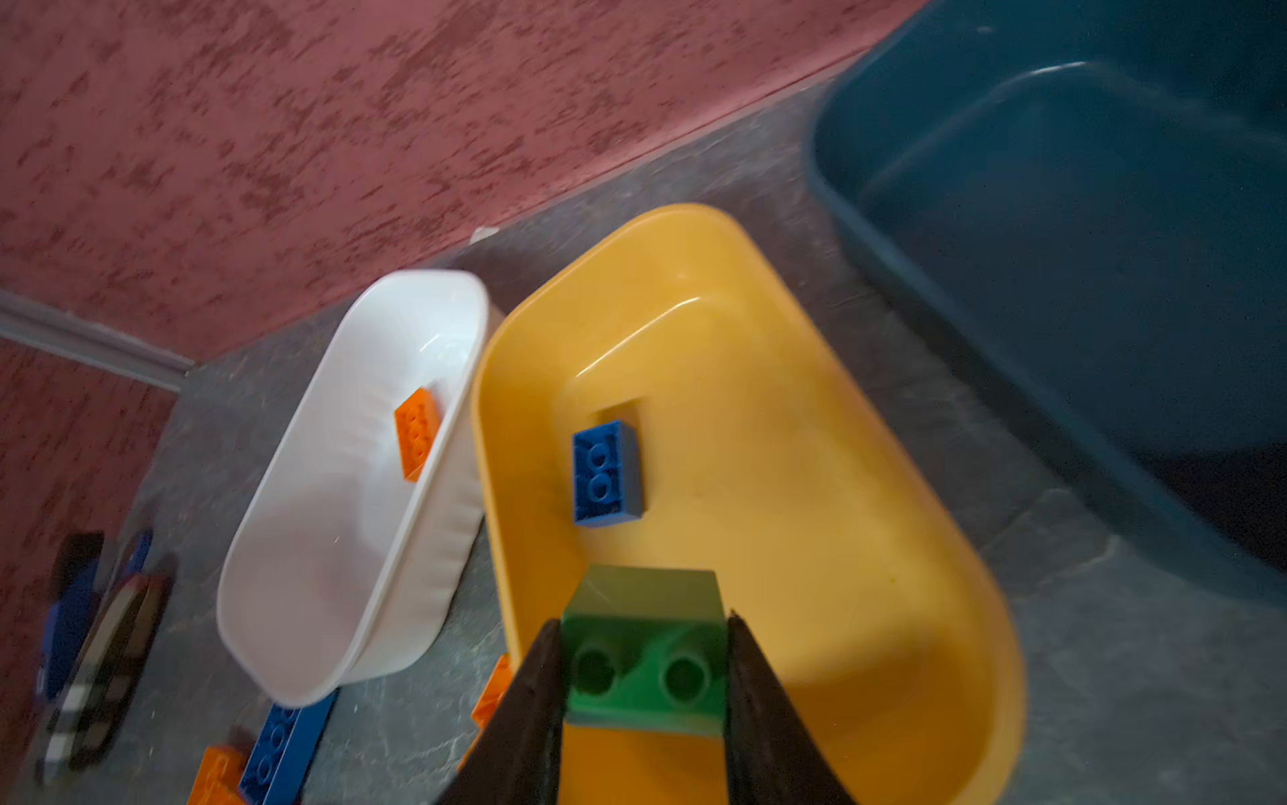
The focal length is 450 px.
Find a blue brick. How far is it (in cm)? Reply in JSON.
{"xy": [604, 473], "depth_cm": 24.2}
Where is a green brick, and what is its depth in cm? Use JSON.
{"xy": [644, 663], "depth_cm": 8.4}
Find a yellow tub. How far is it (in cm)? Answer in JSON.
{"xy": [835, 522], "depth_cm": 20.2}
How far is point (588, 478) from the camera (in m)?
0.250
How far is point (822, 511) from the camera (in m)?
0.206
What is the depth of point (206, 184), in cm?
40.1
